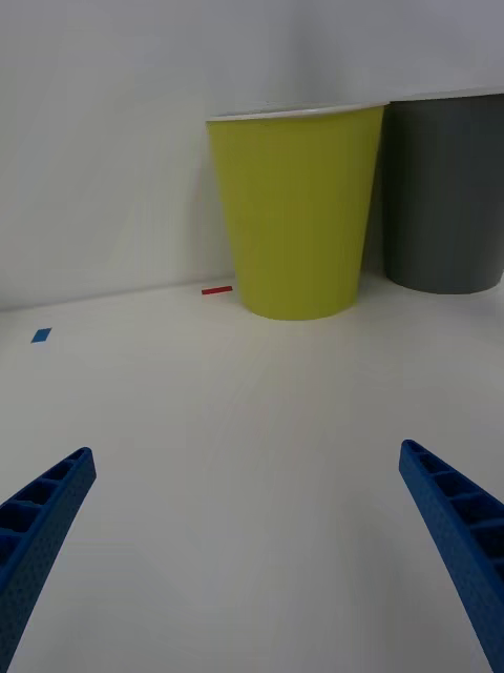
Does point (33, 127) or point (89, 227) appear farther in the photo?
point (89, 227)

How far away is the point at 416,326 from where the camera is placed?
48.1cm

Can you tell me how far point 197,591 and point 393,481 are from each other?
148 mm

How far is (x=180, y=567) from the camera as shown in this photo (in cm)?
24.6

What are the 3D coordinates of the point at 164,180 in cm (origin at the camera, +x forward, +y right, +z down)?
(56.7, -11.9, -21.8)

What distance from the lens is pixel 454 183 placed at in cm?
46.2

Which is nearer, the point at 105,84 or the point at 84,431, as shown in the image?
the point at 84,431

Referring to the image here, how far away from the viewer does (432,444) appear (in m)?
0.318

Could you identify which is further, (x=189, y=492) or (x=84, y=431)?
(x=84, y=431)

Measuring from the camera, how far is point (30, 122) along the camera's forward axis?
0.509 meters

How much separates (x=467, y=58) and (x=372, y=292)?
352 millimetres

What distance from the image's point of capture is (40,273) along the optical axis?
0.606m

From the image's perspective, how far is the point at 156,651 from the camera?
0.686 feet

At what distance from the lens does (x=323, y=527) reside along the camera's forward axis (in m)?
0.262

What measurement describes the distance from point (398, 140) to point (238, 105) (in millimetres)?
213

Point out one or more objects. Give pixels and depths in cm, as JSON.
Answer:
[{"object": "gray bin", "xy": [446, 195], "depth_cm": 47.2}, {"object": "light green bin", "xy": [300, 210], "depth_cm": 43.2}]

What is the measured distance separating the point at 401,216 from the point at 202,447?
0.395 metres

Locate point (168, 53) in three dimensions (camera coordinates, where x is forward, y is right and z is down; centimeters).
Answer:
(50.1, -10.0, -35.0)
